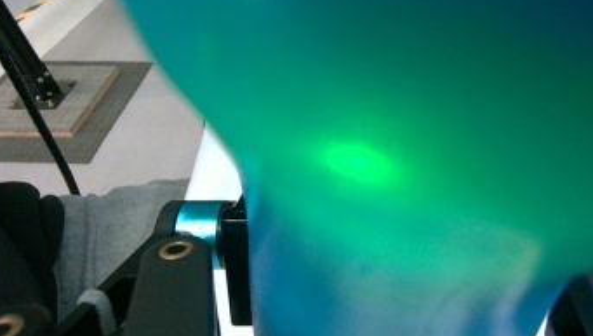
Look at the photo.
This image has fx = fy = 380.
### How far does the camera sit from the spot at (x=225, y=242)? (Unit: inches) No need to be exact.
4 inches

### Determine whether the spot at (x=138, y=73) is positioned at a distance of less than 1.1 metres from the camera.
no

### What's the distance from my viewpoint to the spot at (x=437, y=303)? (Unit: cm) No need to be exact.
6 centimetres

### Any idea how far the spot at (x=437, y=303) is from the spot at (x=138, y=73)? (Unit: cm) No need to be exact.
174 centimetres

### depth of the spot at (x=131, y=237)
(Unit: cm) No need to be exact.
35 centimetres

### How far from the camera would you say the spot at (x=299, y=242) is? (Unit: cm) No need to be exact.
6 centimetres

